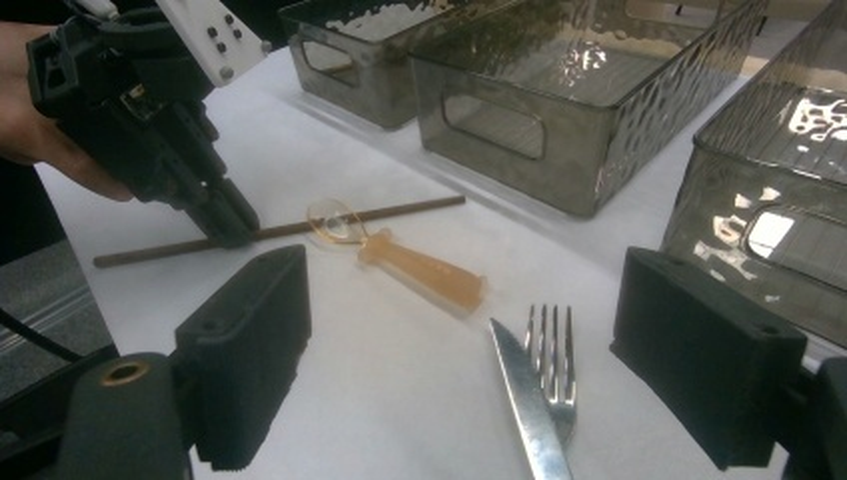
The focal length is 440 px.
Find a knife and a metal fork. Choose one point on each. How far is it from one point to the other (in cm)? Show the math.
Knife: pixel (546, 455), depth ≈ 17.2 cm
Metal fork: pixel (554, 369), depth ≈ 20.1 cm
Gap in the image plane ≈ 2.9 cm
Depth gap = 20.1 - 17.2 = 2.9 cm
Total distance = sqrt(gap in the image plane^2 + depth gap^2) = sqrt(2.9^2 + 2.9^2) = 4.1 cm
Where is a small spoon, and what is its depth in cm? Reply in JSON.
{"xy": [446, 281], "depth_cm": 23.8}
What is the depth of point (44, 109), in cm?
19.0
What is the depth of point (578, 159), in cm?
24.4
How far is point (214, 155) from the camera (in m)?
0.270
